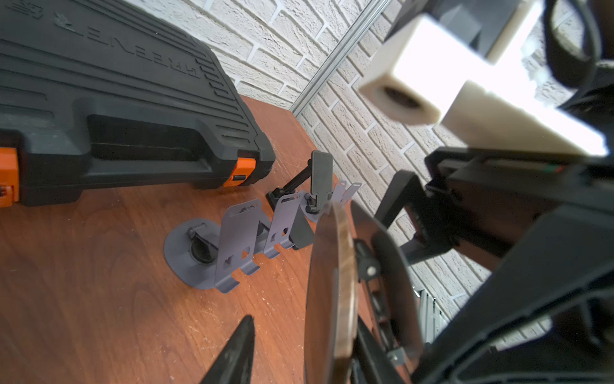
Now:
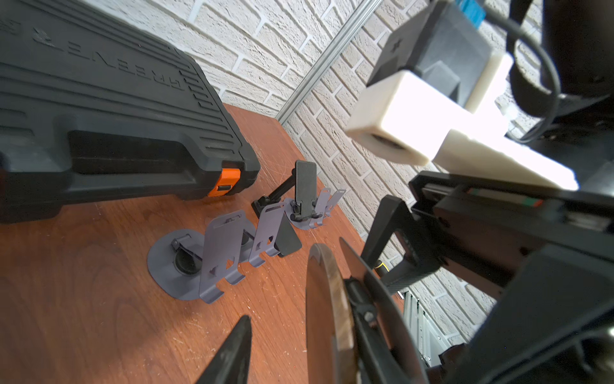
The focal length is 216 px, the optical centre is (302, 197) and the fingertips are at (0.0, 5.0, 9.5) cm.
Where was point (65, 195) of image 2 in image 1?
[84, 179]
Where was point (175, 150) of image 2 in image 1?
[191, 138]
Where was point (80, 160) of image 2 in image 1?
[98, 145]
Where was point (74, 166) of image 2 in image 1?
[93, 151]
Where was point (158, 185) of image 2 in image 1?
[174, 172]
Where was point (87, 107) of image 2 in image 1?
[105, 91]
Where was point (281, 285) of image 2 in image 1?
[296, 278]
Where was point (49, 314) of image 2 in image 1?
[70, 297]
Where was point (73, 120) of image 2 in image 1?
[91, 104]
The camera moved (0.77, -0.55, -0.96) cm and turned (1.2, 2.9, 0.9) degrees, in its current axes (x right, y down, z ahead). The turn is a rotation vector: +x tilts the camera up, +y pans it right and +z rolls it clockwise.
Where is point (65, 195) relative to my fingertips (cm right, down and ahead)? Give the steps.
In image 1: (84, 179)
Lens distortion: small
With the camera's turn undone = (84, 179) rotated by (-1.2, -2.9, -0.9) degrees = (61, 186)
Shift in y = 186 - 195 = -9 px, too small to triangulate
Depth ≈ 17.5 cm
Right of the camera = (x - centre x) · depth / focal length = (65 - 302) · 17.5 / 216 = -19.2 cm
Down from the camera = (y - centre y) · depth / focal length = (195 - 197) · 17.5 / 216 = -0.2 cm
Offset = (right, down, depth) - fingertips = (-19.2, -0.2, 17.5) - (0.0, 5.0, 9.5) = (-19.2, -5.2, 8.0) cm
Would closing now pinch that exact spot? no
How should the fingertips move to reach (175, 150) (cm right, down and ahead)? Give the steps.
In image 1: (191, 138)
Lens distortion: small
With the camera's turn undone = (191, 138) rotated by (-1.2, -2.9, -0.9) degrees = (177, 143)
Shift in y = 143 - 150 = -7 px, too small to triangulate
Depth ≈ 26.6 cm
Right of the camera ≈ -15.7 cm
Down from the camera ≈ -5.5 cm
Offset = (right, down, depth) - fingertips = (-15.7, -5.5, 26.6) - (0.0, 5.0, 9.5) = (-15.7, -10.5, 17.1) cm
Would closing now pinch that exact spot? no
